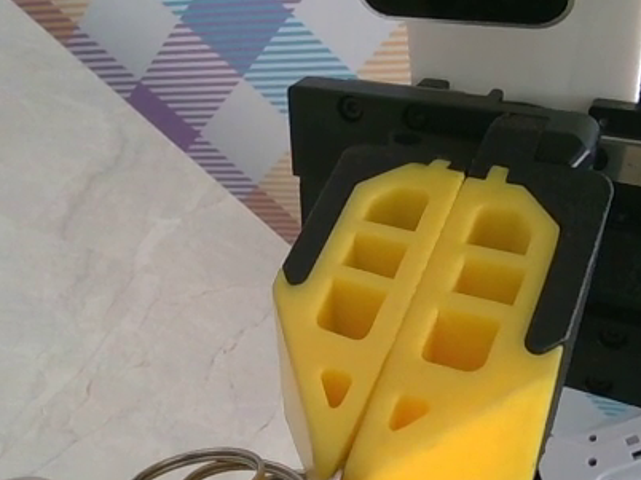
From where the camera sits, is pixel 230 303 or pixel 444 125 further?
pixel 230 303

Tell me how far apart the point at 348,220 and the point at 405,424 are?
4.0 cm

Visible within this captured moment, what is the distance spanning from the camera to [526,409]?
0.093 m

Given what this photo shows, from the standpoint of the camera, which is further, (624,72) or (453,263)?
(624,72)

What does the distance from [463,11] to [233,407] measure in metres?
0.416

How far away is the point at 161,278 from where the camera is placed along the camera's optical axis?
1.729 feet

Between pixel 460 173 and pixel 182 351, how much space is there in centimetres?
40.6

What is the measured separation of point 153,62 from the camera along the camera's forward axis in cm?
71.1

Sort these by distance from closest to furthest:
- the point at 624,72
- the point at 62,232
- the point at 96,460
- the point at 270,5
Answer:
the point at 624,72 < the point at 96,460 < the point at 62,232 < the point at 270,5

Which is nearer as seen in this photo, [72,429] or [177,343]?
[72,429]

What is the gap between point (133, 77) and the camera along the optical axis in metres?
0.724

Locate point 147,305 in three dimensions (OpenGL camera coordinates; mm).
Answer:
(-138, -53, -499)

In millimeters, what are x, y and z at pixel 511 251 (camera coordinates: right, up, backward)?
(35, -2, -115)

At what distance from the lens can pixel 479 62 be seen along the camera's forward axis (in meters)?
0.142

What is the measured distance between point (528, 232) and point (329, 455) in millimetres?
52

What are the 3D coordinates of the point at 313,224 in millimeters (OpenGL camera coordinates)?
(-1, 3, -118)

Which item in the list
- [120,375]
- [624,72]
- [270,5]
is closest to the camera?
[624,72]

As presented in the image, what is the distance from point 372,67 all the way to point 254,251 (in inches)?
8.77

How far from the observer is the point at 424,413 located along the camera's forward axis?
0.093 metres

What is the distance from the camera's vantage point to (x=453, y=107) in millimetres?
137

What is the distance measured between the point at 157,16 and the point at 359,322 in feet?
2.150

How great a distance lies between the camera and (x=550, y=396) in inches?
3.69

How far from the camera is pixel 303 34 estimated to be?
658 mm
